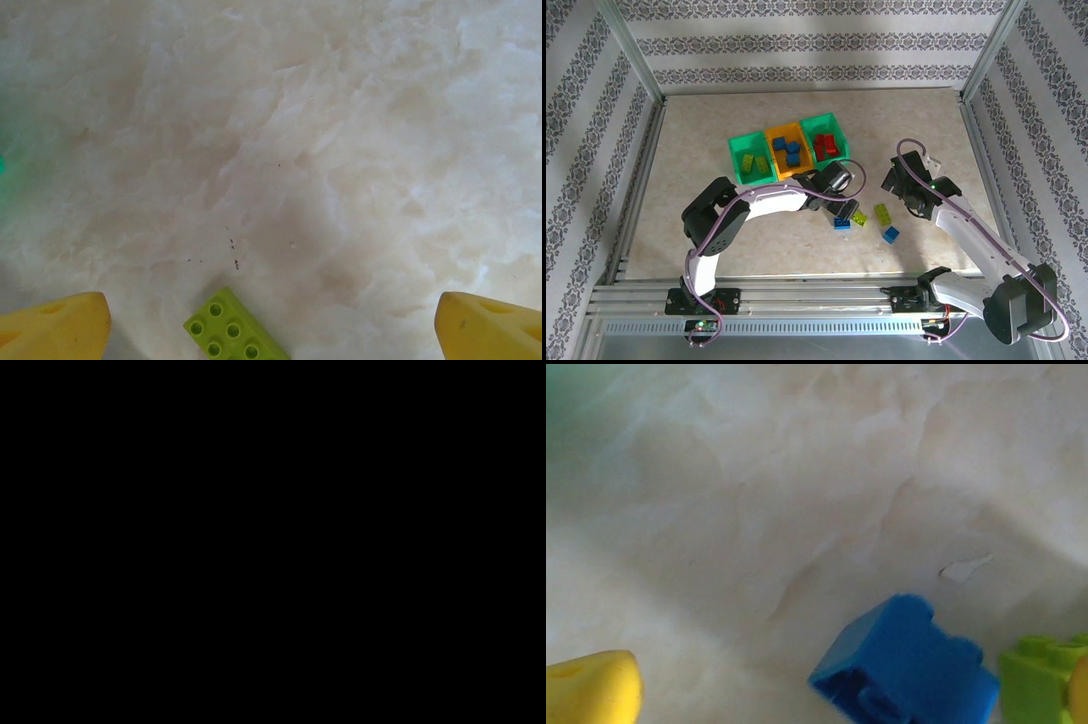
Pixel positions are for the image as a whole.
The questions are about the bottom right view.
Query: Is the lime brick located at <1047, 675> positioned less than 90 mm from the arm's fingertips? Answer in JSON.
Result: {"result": true}
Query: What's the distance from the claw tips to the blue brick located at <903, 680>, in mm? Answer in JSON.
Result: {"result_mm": 11}
